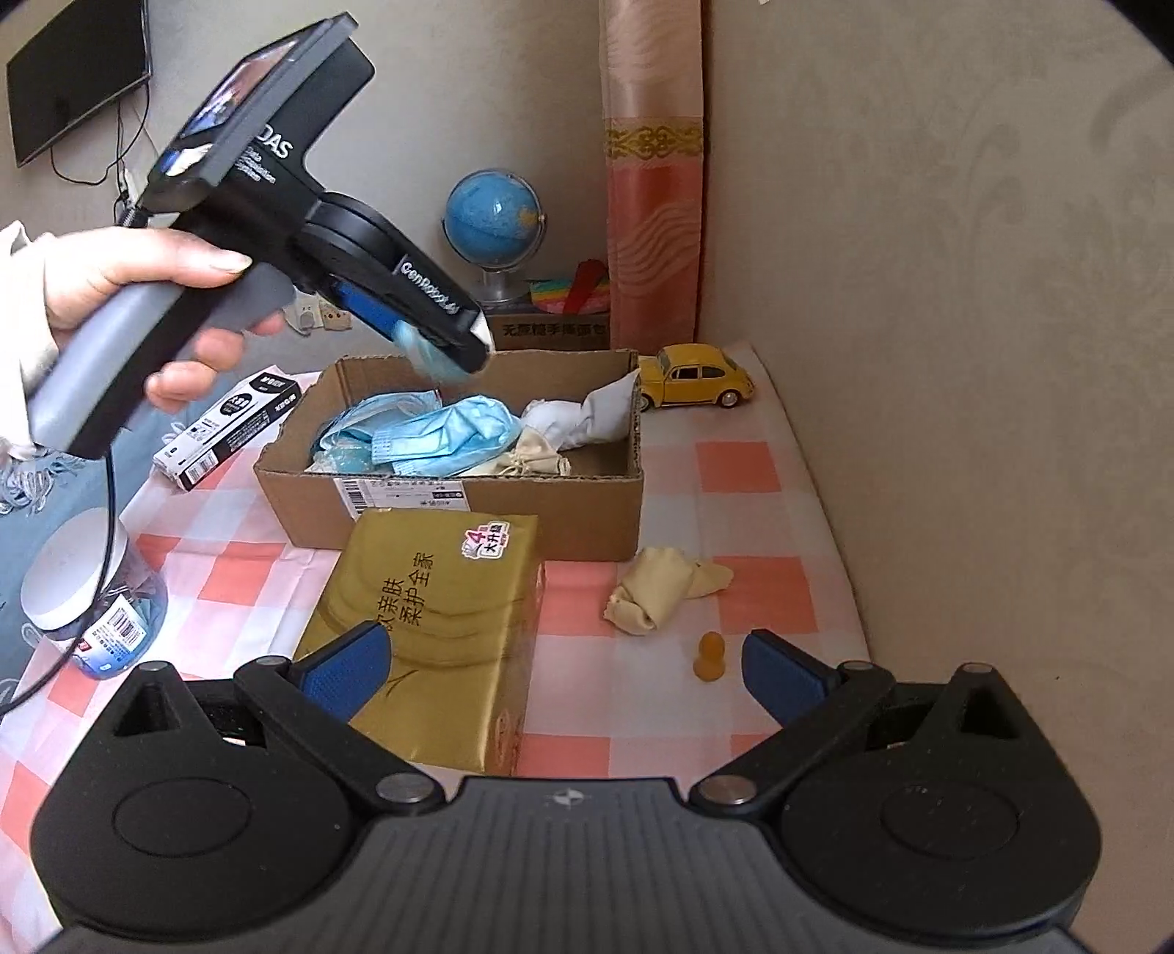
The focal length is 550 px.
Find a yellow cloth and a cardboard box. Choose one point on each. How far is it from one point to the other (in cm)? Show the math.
Yellow cloth: at (662, 577), depth ≈ 26.6 cm
Cardboard box: at (263, 398), depth ≈ 45.9 cm
Difference in the image plane ≈ 36.4 cm
Depth difference = 45.9 - 26.6 = 19.3 cm
Straight-line distance = sqrt(difference in the image plane^2 + depth difference^2) = sqrt(36.4^2 + 19.3^2) = 41.2 cm
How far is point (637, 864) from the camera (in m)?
0.04
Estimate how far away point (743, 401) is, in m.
0.44
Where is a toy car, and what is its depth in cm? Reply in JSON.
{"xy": [687, 372], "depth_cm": 41.8}
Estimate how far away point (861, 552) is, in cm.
28.2
